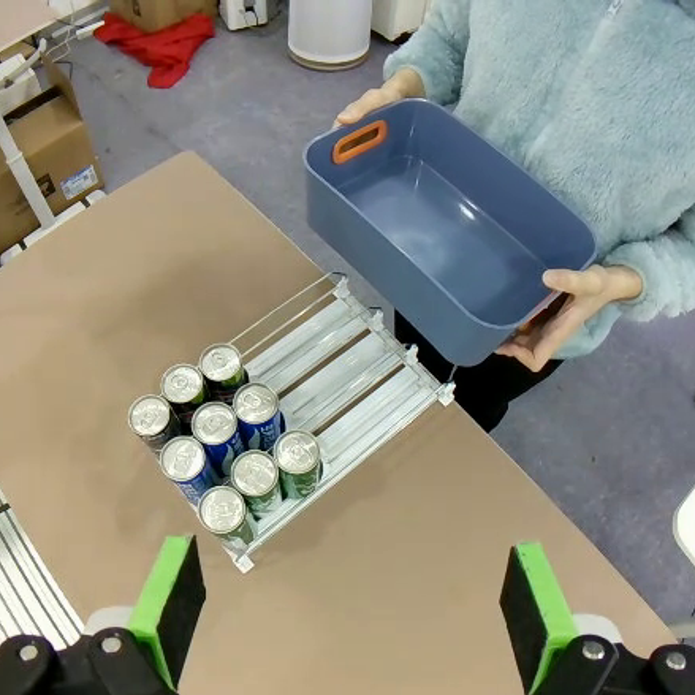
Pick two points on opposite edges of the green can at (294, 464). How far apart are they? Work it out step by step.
Real size ≈ 4.5 cm
Edges: (279, 468), (320, 459)
Size in the image = √((320 − 279)² + (468 − 459)²) = 42 px
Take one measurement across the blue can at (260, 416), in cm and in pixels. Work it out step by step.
Real size ≈ 4.8 cm
Edges: (237, 423), (278, 411)
Size in the image = √((278 − 237)² + (423 − 411)²) = 43 px
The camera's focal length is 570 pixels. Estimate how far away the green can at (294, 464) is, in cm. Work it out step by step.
Distance from the camera = focal length × real size ÷ size in the image = 570 × 4.5 ÷ 42 = 61.1 cm
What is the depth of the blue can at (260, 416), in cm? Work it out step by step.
Distance from the camera = focal length × real size ÷ size in the image = 570 × 4.8 ÷ 43 = 63.6 cm
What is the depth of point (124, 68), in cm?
238.4
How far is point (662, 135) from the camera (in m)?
0.47
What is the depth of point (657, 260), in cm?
56.4
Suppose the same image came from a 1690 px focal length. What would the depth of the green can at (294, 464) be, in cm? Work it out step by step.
Distance from the camera = focal length × real size ÷ size in the image = 1690 × 4.5 ÷ 42 = 181.1 cm
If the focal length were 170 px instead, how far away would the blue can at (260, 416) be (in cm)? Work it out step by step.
Distance from the camera = focal length × real size ÷ size in the image = 170 × 4.8 ÷ 43 = 19.0 cm
